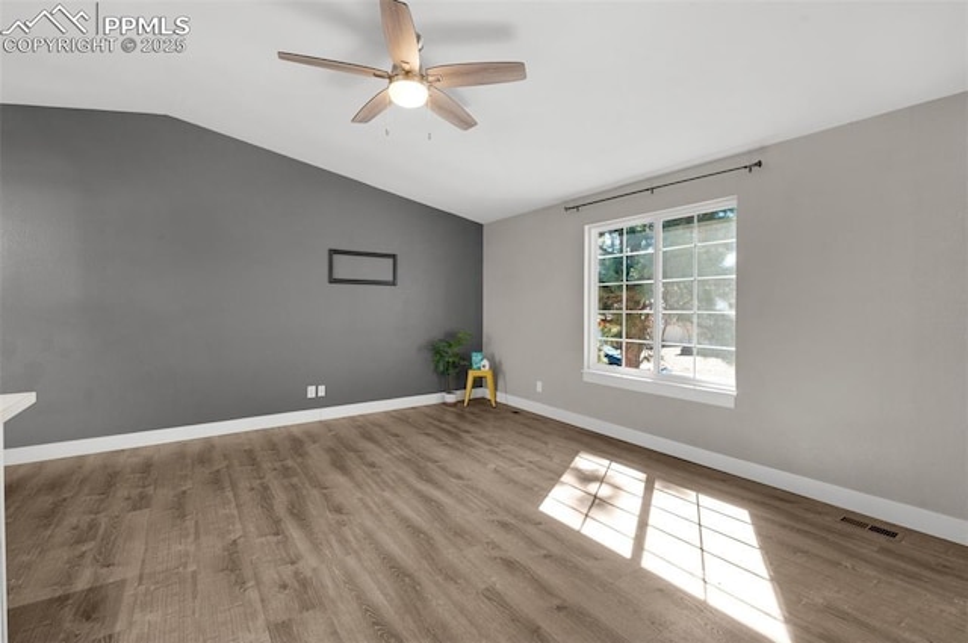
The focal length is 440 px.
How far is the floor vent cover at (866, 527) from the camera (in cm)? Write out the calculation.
Edges: (840, 517), (897, 536)
Real size ~ 35.7 cm
Apparent size = sqrt((897 - 840)**2 + (536 - 517)**2) = 60 px
Depth = focal length * real size / apparent size = 440 * 35.7 / 60 = 261.8 cm
